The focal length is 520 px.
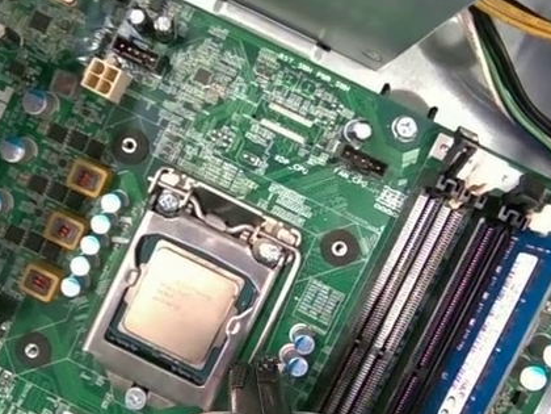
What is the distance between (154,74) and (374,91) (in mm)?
74

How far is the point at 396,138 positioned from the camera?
17.0 centimetres

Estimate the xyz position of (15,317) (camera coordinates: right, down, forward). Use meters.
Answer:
(-0.086, 0.037, 0.166)

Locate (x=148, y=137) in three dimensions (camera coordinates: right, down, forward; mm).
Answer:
(-41, -23, 165)

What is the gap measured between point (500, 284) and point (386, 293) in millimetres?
33

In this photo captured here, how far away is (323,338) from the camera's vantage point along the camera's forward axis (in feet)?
0.568

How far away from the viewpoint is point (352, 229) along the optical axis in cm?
17.1

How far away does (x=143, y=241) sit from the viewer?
16.2cm

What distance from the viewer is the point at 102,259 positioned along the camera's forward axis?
0.164m

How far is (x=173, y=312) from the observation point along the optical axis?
0.536ft

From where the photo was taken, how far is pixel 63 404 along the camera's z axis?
0.168 meters

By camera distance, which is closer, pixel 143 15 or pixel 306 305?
pixel 143 15

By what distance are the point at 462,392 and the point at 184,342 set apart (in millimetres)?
83

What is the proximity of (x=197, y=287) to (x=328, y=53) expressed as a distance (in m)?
0.089

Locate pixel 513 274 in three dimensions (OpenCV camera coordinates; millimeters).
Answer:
(68, 19, 157)

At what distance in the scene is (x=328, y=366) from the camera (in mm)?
170

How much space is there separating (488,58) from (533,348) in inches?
3.64

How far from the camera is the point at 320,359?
0.563 feet

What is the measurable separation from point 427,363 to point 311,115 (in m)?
0.085

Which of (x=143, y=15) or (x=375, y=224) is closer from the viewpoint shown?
(x=143, y=15)
